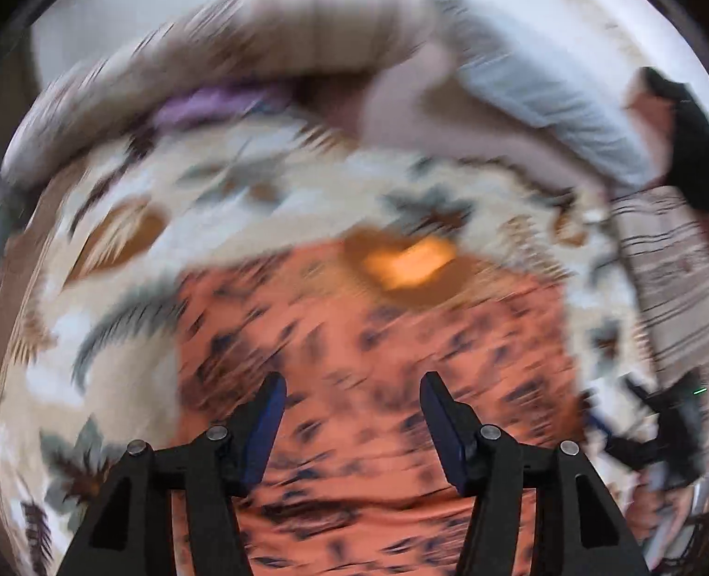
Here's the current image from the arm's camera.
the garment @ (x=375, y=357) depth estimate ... 22.6 cm
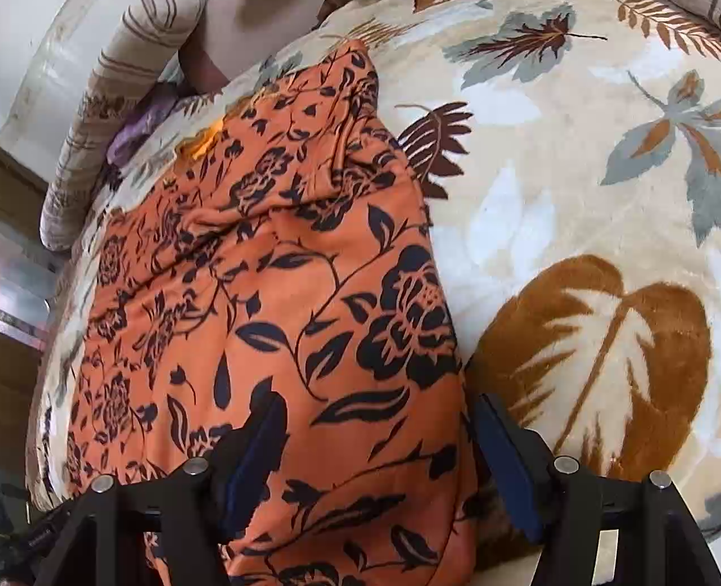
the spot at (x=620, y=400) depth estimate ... 10.4 cm
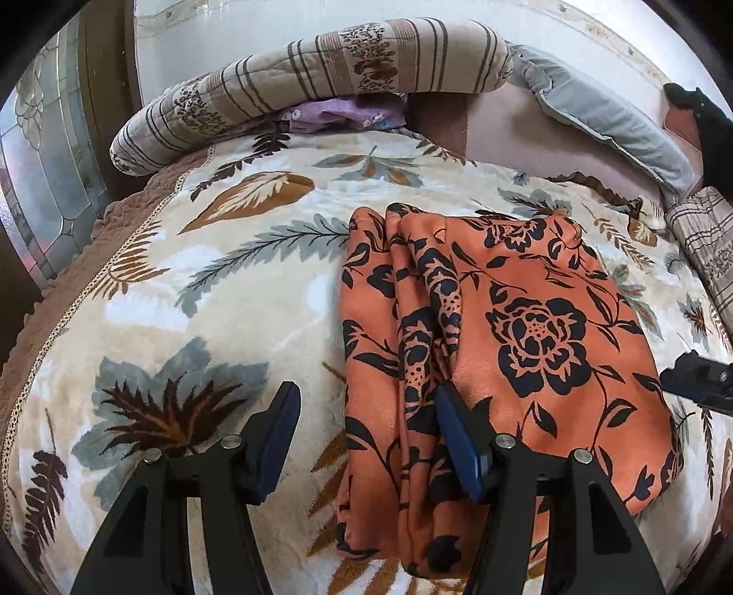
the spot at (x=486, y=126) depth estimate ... 41.1 cm
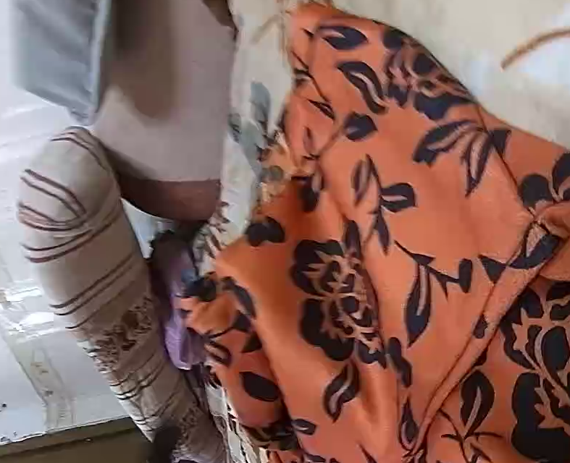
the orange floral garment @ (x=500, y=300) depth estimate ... 12.1 cm
